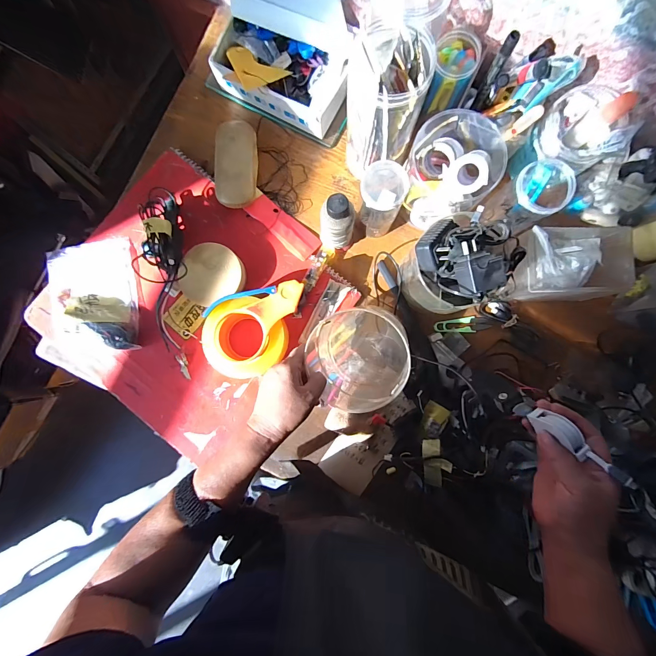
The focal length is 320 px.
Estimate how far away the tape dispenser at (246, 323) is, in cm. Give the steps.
Edges: (210, 365), (302, 283)
Physical size ≈ 18.7 cm
Apparent size = √((302 − 210)² + (365 − 283)²) = 123 px
Depth = focal length × physical size ÷ apparent size = 320 × 18.7 ÷ 123 = 48.7 cm
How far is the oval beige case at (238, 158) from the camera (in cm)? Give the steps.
Edges: (235, 120), (235, 208)
Physical size ≈ 14.6 cm
Apparent size = 208 − 120 = 88 px
Depth = focal length × physical size ÷ apparent size = 320 × 14.6 ÷ 88 = 53.1 cm
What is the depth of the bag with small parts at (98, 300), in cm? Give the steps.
Edges: (115, 237), (115, 349)
Physical size ≈ 17.7 cm
Apparent size = 349 − 237 = 112 px
Depth = focal length × physical size ÷ apparent size = 320 × 17.7 ÷ 112 = 50.6 cm
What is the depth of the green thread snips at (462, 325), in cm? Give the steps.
Edges: (434, 329), (492, 321)
Physical size ≈ 9.6 cm
Apparent size = √((492 − 434)² + (329 − 321)²) = 59 px
Depth = focal length × physical size ÷ apparent size = 320 × 9.6 ÷ 59 = 52.1 cm
